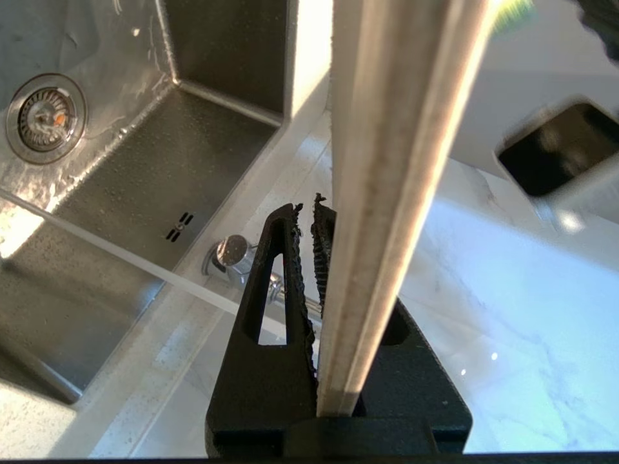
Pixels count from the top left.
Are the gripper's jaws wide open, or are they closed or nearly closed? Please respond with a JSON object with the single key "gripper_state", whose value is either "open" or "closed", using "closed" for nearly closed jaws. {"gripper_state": "closed"}
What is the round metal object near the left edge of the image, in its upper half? It is a metal drain strainer.
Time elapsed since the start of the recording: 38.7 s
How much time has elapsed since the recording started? 38.7 seconds
Camera-to-steel sink at (127, 167) range? A rough figure will do. Tell me briefly. About 543 mm from the camera.
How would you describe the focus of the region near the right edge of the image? Noticeably blurred
